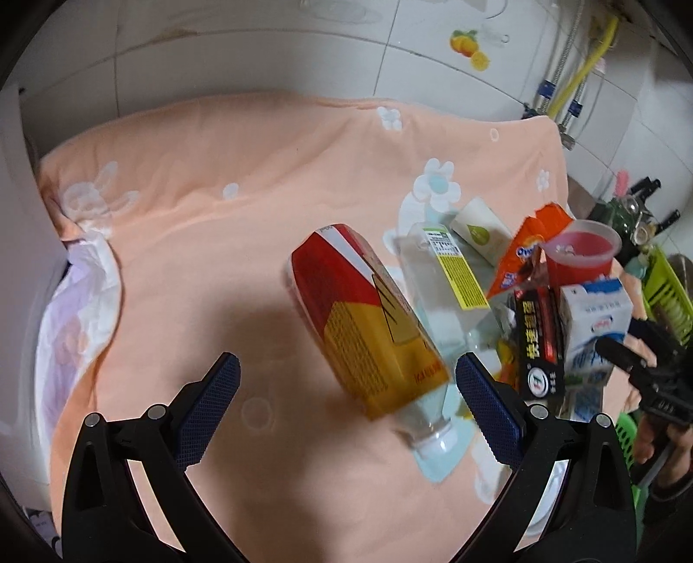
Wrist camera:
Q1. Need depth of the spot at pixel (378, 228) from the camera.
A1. 32.8 centimetres

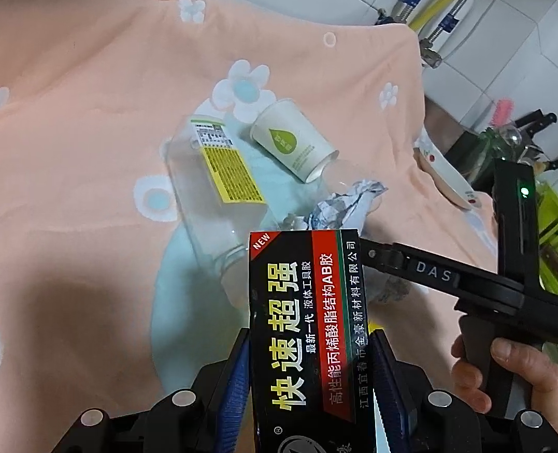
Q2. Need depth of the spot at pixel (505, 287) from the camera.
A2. 13.6 centimetres

